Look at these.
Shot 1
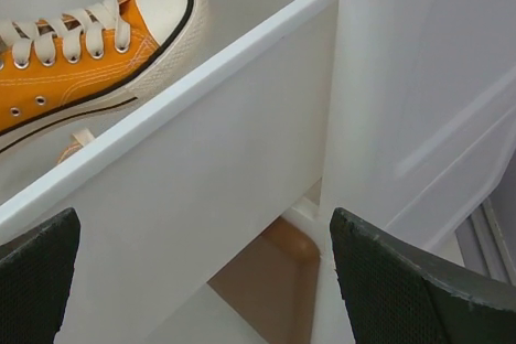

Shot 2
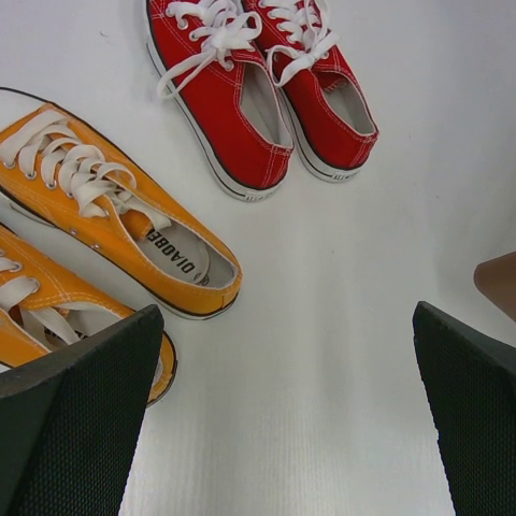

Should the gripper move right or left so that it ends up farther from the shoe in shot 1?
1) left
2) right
2
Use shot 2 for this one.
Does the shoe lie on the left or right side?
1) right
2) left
2
